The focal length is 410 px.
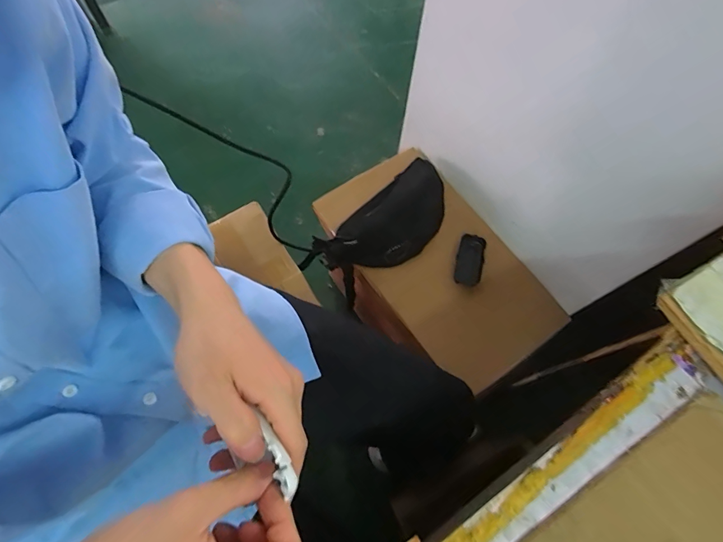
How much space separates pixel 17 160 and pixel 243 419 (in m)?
0.21

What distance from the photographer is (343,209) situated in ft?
2.90

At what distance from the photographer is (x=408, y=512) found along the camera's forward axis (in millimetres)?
844

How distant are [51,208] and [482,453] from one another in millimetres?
861

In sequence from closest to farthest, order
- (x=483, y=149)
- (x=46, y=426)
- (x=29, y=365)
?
(x=29, y=365) → (x=46, y=426) → (x=483, y=149)

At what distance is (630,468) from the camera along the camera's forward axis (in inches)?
12.81

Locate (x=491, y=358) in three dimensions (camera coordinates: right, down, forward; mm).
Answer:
(229, 154, 717)

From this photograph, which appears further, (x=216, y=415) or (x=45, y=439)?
(x=45, y=439)

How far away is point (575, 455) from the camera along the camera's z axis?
330mm

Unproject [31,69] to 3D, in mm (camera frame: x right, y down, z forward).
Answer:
(-189, -116, 233)

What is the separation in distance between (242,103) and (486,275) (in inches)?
42.42

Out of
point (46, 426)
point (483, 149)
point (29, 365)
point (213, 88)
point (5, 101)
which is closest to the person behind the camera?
point (5, 101)

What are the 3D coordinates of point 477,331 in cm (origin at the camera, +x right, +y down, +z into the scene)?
(21.2, 11.0, 74.2)

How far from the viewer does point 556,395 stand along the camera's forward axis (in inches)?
32.10

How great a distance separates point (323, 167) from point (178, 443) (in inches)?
41.46

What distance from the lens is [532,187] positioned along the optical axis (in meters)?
0.72

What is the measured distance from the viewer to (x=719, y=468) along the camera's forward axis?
324mm

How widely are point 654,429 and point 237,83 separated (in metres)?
1.54

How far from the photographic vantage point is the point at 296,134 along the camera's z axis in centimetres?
137.2

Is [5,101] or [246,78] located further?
[246,78]

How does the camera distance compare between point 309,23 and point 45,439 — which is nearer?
point 45,439

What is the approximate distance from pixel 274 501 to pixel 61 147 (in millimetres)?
259

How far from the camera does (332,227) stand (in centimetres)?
86.1
